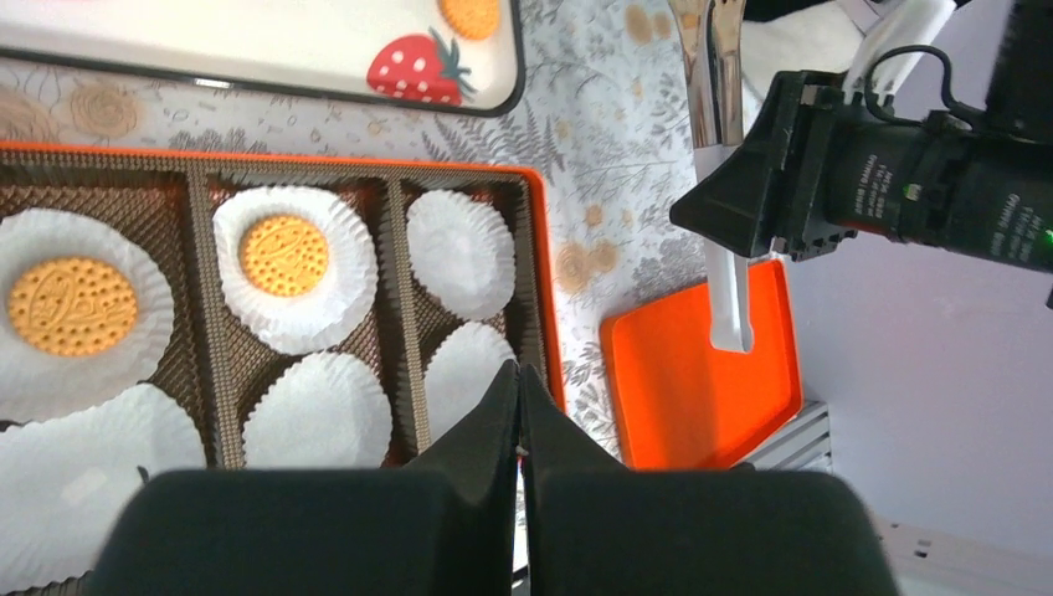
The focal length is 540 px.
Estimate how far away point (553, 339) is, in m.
0.383
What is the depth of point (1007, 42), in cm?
20.7
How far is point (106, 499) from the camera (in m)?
0.263
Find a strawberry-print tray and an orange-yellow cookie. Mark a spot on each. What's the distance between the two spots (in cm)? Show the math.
Strawberry-print tray: at (357, 50), depth: about 35.3 cm
Orange-yellow cookie: at (71, 301), depth: about 25.3 cm
Gap across the image: about 19.8 cm
Depth gap = 35.3 - 25.3 = 10.0 cm
Straight-line distance = sqrt(gap across the image^2 + depth gap^2) = sqrt(19.8^2 + 10.0^2) = 22.2 cm
